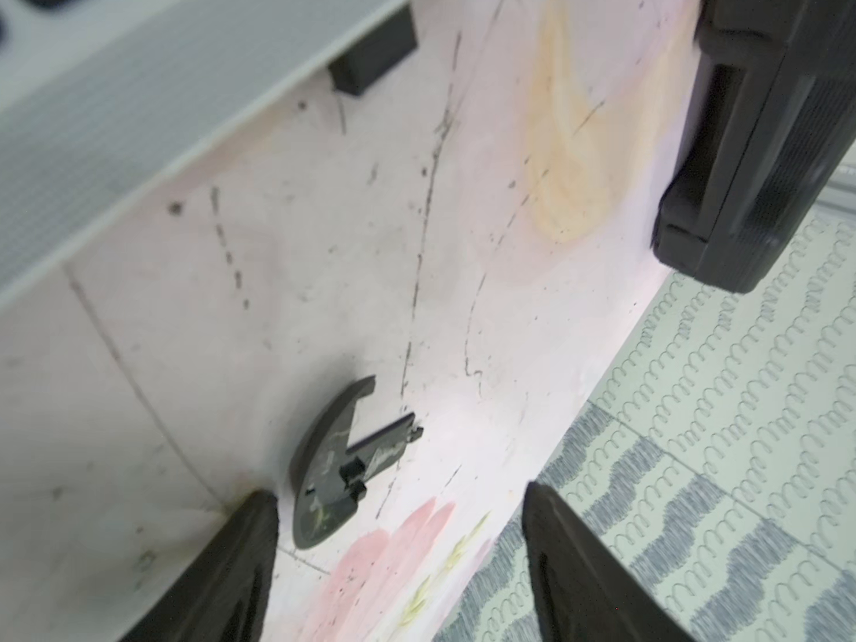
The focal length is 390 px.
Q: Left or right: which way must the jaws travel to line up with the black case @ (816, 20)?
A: right
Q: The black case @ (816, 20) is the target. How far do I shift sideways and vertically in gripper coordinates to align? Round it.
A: 5 in to the right, then 4 in up
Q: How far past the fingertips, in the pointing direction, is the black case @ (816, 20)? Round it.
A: 4 in
